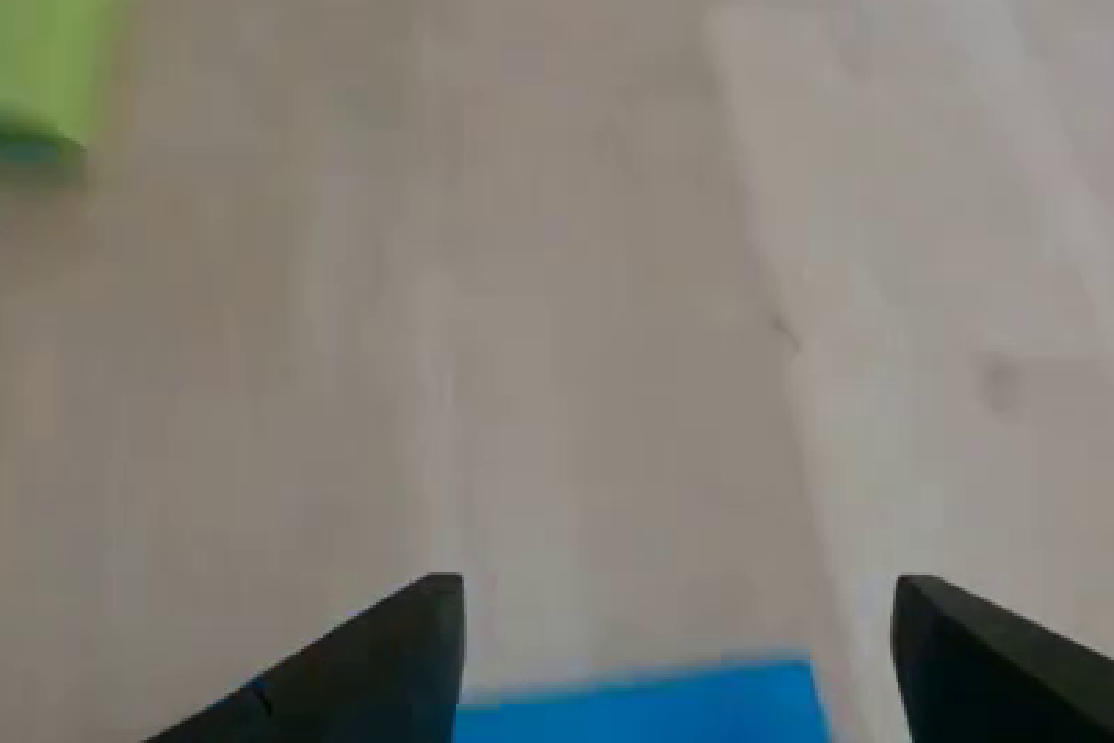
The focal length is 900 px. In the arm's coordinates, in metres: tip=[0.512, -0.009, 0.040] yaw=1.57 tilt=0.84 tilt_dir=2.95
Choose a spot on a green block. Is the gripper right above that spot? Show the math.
Green block: pixel (20, 56)
Going straight down, the gripper lands at: (605, 682)
Offset right in the image ≈ -0.104 m
Offset up in the image ≈ 0.093 m
Image right, in the arm's axes = (cos(yaw), sin(yaw)) = (cos(1.57), sin(1.57)) = (0.001, 1.000)
Image up, in the arm's axes = (-sin(yaw), cos(yaw)) = (-1.000, 0.001)
Move = offset right × image right + offset up × image up = -0.104 × (0.001, 1.000) + 0.093 × (-1.000, 0.001) = (-0.093, -0.104) m
Goal = tip + move = (0.512, -0.009) + (-0.093, -0.104) = (0.419, -0.113) m
Distance to move = √((-0.093)² + (-0.104)²) = 0.140 m
Lined up (within 0.02 m)? 0.140 ≥ 0.02, so no
